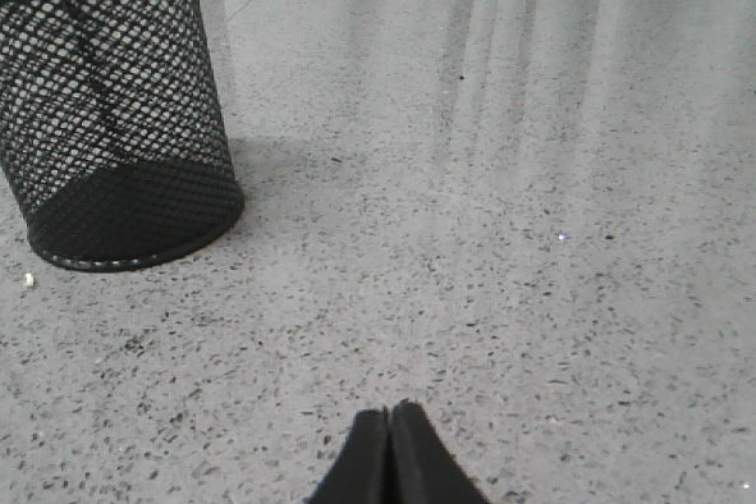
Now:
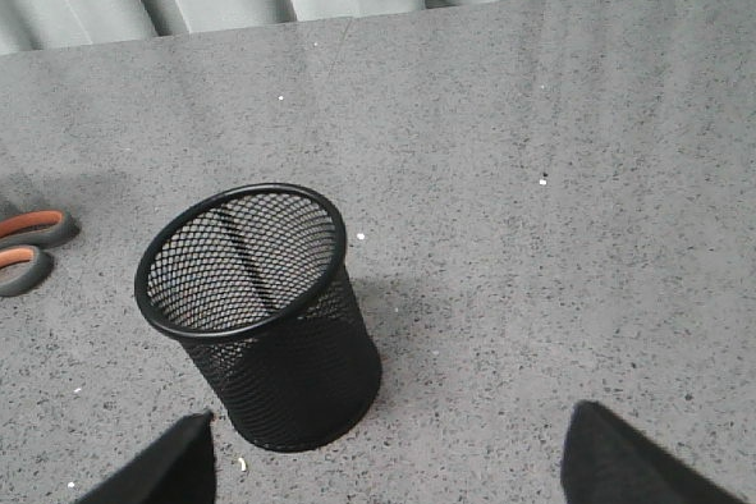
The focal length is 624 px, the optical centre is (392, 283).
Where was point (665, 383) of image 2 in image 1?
[583, 225]
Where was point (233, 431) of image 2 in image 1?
[29, 252]
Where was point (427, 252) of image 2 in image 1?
[322, 123]
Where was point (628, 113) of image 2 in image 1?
[551, 44]
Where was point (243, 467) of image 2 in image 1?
[29, 283]
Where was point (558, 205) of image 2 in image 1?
[473, 97]
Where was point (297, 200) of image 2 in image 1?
out of view
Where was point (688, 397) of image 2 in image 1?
[609, 236]
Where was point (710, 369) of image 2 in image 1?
[634, 216]
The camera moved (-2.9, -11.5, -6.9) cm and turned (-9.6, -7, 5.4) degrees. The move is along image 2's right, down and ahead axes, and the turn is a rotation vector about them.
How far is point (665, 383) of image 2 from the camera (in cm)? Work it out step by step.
In image 1: (583, 225)
Lens distortion: small
With the camera's turn undone = (583, 225) rotated by (9.6, 7, -5.4) degrees = (666, 88)
Disparity in y = 88 − 383 = -295 px
Pixels from centre = 88 − 283 = -195 px
Depth = (focal length × move down − pixels from centre × move ahead) ÷ disparity = (624 × (-11.5) − (-195) × (-6.9)) ÷ (-295) = (-7176 − 1345.5) ÷ (-295) = -8521.5 ÷ (-295) = 28.9 cm
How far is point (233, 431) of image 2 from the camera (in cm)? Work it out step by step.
In image 1: (29, 252)
Lens distortion: small
With the camera's turn undone = (29, 252) rotated by (9.6, 7, -5.4) degrees = (113, 180)
Disparity in y = 180 − 431 = -251 px
Pixels from centre = 180 − 283 = -103 px
Depth = (focal length × move down − pixels from centre × move ahead) ÷ disparity = (624 × (-11.5) − (-103) × (-6.9)) ÷ (-251) = (-7176 − 710.7) ÷ (-251) = -7886.7 ÷ (-251) = 31.4 cm
